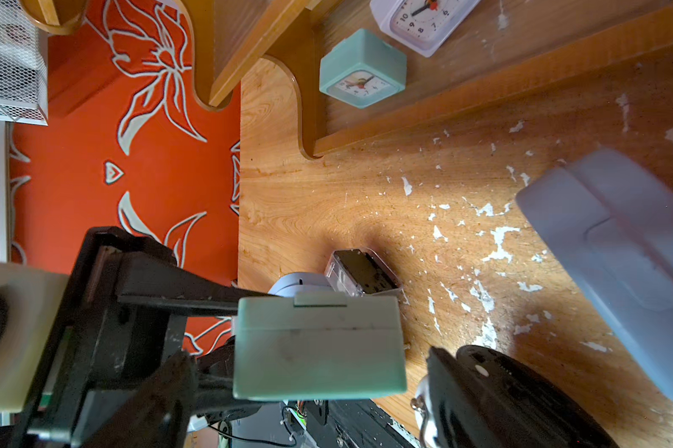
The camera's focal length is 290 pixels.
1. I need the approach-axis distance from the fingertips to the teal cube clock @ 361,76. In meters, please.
about 0.208 m
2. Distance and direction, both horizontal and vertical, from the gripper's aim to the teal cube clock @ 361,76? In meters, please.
right: 0.044 m / up: 0.069 m
